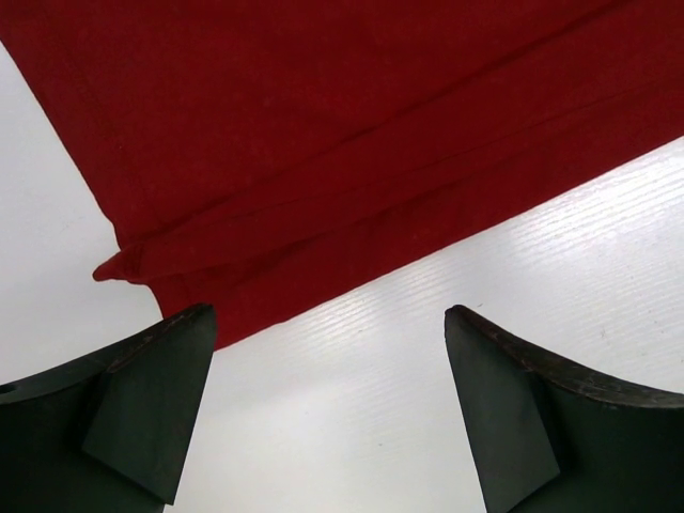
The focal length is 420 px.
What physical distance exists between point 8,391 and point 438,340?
0.780ft

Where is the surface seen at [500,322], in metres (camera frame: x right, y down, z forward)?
(0.101, 0.039, 0.270)

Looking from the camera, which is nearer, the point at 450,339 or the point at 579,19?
the point at 450,339

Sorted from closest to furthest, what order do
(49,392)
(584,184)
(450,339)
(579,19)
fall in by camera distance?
(49,392) < (450,339) < (579,19) < (584,184)

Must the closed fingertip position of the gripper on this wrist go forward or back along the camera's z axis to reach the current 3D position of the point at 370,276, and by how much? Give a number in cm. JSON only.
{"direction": "forward", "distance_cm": 11.2}

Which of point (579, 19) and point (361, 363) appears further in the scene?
point (361, 363)

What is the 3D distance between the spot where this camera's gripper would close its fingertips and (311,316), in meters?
0.130

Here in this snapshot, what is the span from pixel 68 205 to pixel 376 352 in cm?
22.1

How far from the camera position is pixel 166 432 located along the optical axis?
0.358 ft

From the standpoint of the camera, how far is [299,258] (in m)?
0.259

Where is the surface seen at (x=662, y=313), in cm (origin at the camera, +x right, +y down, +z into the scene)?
(20.0, 3.2, 26.1)

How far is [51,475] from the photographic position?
0.222 ft

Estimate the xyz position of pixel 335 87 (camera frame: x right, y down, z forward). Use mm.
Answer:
(-6, -98, 233)

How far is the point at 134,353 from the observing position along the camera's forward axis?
0.096 meters

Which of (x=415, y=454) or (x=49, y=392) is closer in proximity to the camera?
(x=49, y=392)

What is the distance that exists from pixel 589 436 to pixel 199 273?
244 mm

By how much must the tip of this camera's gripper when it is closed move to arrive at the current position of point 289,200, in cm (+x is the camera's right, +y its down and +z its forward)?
(-2.7, -5.2, 9.3)

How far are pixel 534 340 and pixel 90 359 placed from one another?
256 millimetres

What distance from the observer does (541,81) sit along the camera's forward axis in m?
0.219

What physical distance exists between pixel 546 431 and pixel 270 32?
9.09 inches

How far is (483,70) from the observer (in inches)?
8.79

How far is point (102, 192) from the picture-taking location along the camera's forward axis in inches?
10.19

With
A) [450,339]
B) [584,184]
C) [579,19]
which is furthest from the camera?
[584,184]

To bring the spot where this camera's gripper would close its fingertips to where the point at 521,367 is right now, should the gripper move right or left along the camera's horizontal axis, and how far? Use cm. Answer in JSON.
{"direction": "right", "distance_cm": 4.2}

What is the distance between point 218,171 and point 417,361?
17.6 centimetres

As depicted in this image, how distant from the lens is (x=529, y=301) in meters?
0.264

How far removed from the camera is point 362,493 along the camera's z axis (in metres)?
0.316
